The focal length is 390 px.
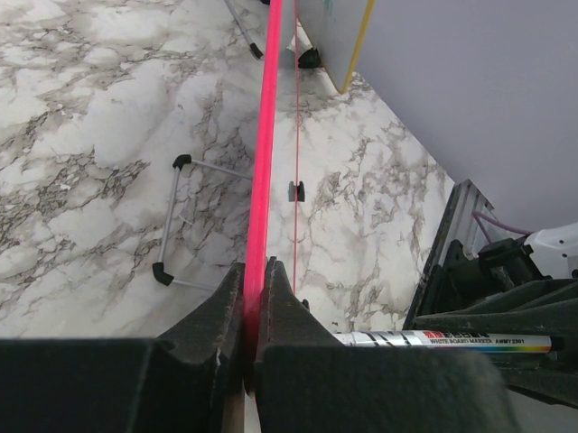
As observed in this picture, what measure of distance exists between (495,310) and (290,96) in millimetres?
512

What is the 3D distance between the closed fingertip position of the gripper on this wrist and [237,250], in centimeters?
29.4

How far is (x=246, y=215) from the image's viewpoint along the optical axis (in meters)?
0.47

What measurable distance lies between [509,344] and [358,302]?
0.35 meters

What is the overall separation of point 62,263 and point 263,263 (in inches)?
10.84

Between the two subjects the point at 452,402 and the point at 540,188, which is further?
the point at 540,188

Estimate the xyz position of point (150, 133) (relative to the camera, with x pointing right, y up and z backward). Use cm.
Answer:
(-15.9, 9.6, -44.2)

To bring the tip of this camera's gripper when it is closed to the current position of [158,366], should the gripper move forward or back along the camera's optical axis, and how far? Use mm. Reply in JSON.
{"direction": "back", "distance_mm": 110}

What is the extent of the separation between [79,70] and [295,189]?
0.30m

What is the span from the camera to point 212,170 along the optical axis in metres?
0.47

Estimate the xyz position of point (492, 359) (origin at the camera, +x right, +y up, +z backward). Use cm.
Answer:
(8.9, -6.3, -17.2)

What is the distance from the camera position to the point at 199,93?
51.8cm

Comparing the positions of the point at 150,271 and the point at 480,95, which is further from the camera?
the point at 480,95

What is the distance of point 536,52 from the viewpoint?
0.70 metres

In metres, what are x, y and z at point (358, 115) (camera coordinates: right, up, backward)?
(0.131, 0.191, -0.744)

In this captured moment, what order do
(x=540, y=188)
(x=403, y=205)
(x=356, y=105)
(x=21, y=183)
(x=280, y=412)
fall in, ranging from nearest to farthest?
(x=280, y=412) → (x=21, y=183) → (x=403, y=205) → (x=356, y=105) → (x=540, y=188)

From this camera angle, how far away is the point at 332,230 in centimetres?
55.2

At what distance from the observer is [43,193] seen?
34.2cm

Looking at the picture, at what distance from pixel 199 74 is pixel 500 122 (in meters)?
0.60

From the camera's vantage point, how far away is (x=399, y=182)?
71.9 cm

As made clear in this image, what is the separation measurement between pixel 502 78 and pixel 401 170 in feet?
0.84

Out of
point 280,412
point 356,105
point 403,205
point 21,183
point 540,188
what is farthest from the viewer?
point 540,188

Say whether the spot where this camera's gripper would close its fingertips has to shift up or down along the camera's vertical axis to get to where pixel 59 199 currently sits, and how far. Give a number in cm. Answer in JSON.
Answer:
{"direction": "up", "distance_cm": 3.6}

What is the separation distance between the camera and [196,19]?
586 millimetres

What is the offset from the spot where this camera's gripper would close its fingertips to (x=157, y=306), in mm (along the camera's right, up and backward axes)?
(-110, -63, -210)

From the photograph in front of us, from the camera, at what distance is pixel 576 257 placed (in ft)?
1.65

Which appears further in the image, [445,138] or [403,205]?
[445,138]
